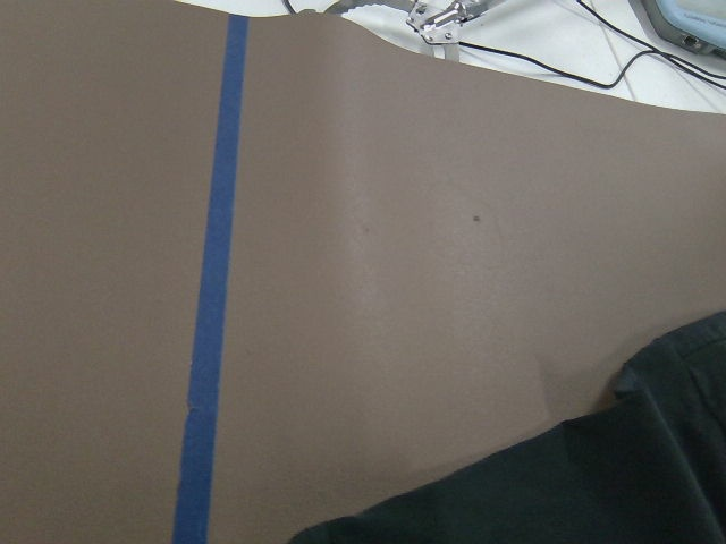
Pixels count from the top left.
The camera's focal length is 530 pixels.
Would the spot at column 114, row 316 be more than 9 cm from the camera in this shot? (Y/N) Y.
what depth is the spot at column 494, row 141 at 29.2 cm.
Can you tell if the spot at column 644, row 340 is closer to the camera than the spot at column 401, row 356? (Y/N) N.
What depth would a depth sensor at the camera report for the spot at column 101, row 158? 21.7 cm.
Please give distance of the spot at column 644, row 340 from the spot at column 494, row 141. 12.9 cm.
What's the range from the camera to the spot at column 667, row 22? 62.9 cm.
What is the distance between the camera and the spot at column 132, row 147? 22.3 cm.
Give me the direct distance from the spot at column 667, row 22 to the spot at column 401, row 356. 64.1 cm.
